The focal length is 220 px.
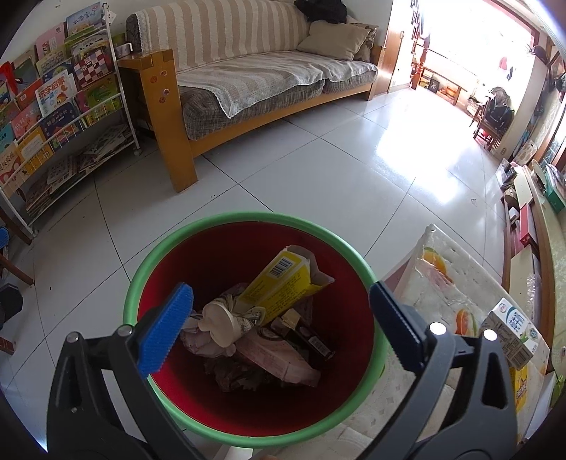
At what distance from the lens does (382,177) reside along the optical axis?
103.5 cm

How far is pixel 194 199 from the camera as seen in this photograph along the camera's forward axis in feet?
2.81

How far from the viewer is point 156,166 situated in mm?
971

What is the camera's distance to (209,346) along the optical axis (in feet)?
0.74

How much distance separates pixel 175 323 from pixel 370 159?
1.24 m

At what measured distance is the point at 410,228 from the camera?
0.85 m

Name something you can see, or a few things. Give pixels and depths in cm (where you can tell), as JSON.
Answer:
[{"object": "brown cigarette pack", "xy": [308, 336], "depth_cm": 24.2}, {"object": "yellow carton", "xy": [279, 283], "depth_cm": 25.1}, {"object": "fruit-print cloth", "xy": [442, 283], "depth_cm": 22.7}, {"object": "yellow box", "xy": [520, 386]}, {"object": "white milk carton", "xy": [509, 336]}]

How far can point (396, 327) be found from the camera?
0.246ft

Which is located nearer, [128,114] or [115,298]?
[115,298]

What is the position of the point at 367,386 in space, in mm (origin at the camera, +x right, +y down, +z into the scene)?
(71, 135, 131)

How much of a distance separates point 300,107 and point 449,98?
3901 millimetres

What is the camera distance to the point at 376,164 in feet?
3.61

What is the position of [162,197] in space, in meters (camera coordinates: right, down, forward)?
(-0.523, -0.107, 0.853)

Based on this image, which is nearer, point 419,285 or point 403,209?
point 419,285

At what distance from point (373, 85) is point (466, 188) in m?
1.25

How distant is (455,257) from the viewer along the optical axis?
0.828 feet

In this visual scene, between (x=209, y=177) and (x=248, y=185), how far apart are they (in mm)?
191

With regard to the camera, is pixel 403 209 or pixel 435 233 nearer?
pixel 435 233
